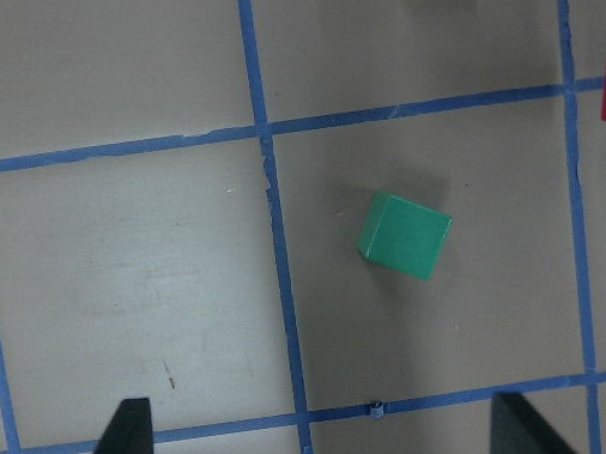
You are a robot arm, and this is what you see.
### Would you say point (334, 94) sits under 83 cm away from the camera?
Yes

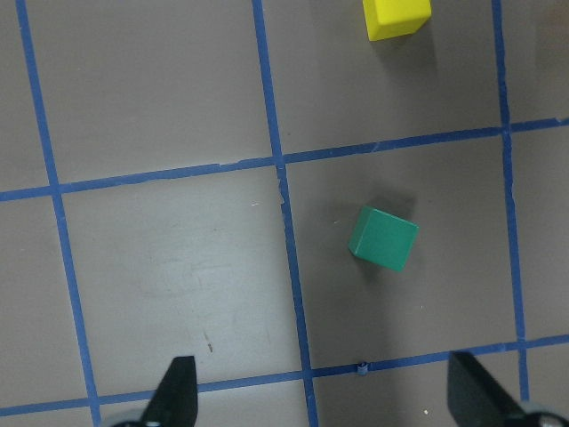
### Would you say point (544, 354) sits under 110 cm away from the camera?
Yes

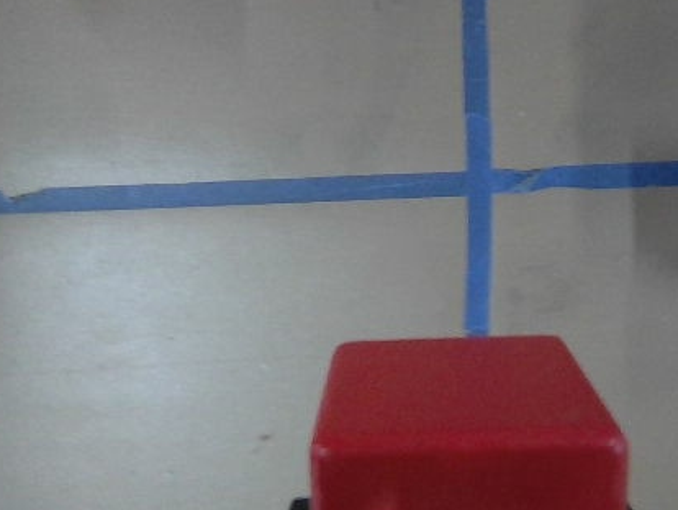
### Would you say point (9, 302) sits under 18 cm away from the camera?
No

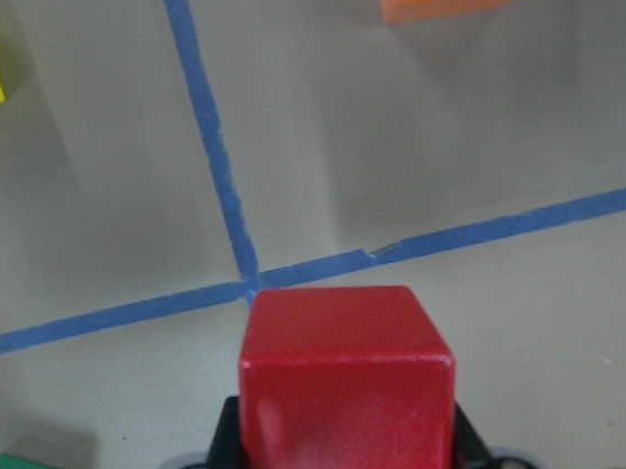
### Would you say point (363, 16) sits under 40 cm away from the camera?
Yes

